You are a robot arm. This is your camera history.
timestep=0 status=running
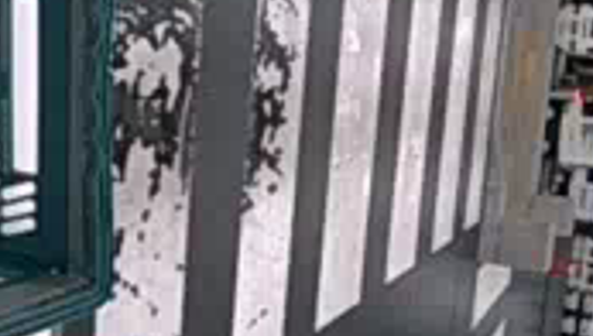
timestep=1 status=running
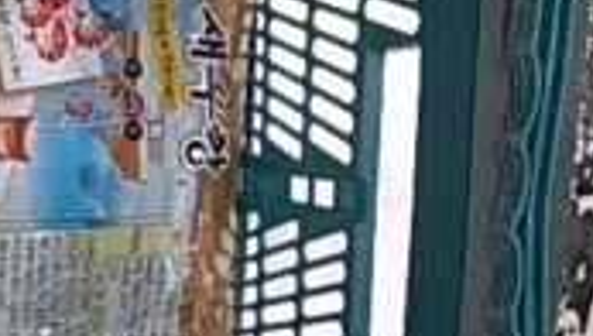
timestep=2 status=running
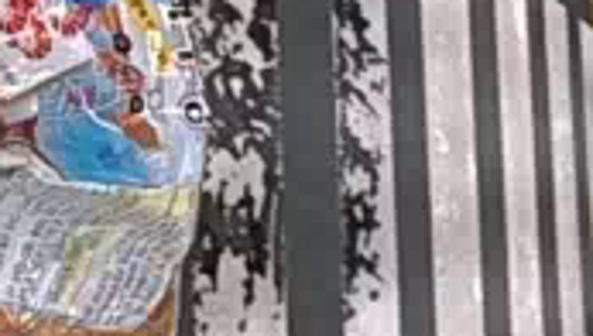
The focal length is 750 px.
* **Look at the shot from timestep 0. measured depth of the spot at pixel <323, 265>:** 3.2 meters.
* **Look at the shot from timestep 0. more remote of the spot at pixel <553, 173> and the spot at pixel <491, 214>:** The spot at pixel <553, 173>.
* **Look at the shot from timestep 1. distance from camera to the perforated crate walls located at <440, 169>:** 0.2 meters.
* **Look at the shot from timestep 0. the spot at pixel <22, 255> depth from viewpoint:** 0.4 meters.
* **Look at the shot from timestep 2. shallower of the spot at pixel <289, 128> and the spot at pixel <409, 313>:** The spot at pixel <289, 128>.
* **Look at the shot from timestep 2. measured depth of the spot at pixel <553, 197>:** 4.6 meters.
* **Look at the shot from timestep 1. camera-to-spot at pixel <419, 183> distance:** 0.2 meters.
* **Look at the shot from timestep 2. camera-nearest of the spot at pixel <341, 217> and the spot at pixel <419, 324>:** The spot at pixel <341, 217>.
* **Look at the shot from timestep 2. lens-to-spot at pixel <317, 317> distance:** 2.3 meters.
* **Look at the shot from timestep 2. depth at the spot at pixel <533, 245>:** 4.2 meters.
